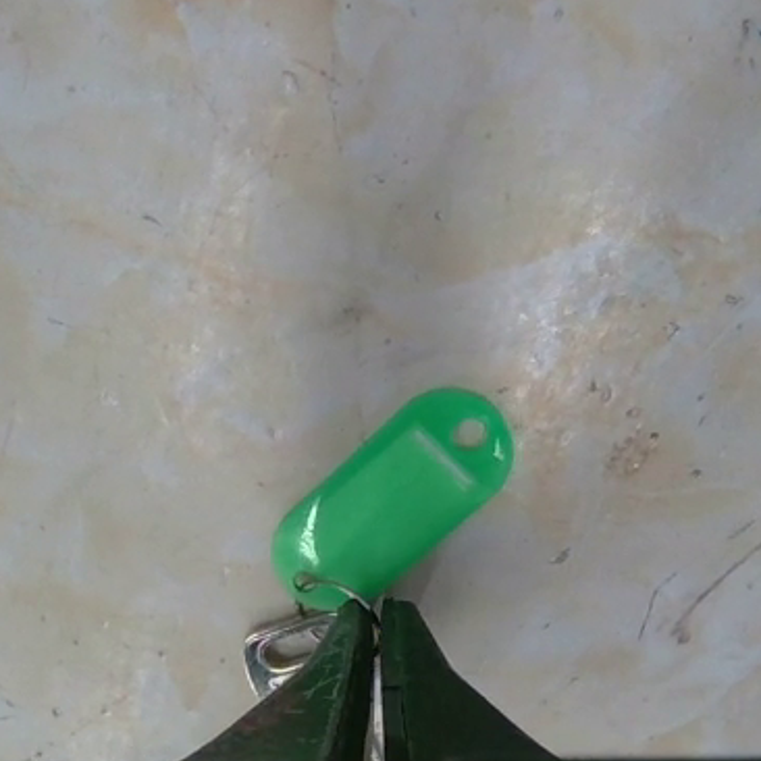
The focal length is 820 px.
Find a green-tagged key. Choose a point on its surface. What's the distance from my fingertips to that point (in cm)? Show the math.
Where the fingertips would meet: pixel (382, 614), depth ≈ 14.9 cm
Green-tagged key: pixel (437, 460), depth ≈ 13.7 cm
Ahead = object depth - fingertip depth = 13.7 - 14.9 = -1.2 cm
Right of the fingertips ≈ 0.9 cm
Down from the fingertips ≈ -2.7 cm
Distance = sqrt(ahead^2 + right^2 + down^2) = sqrt((-1.2)^2 + 0.9^2 + (-2.7)^2) = 3.1 cm
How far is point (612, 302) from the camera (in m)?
0.127
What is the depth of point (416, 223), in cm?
12.1
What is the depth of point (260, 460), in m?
0.138
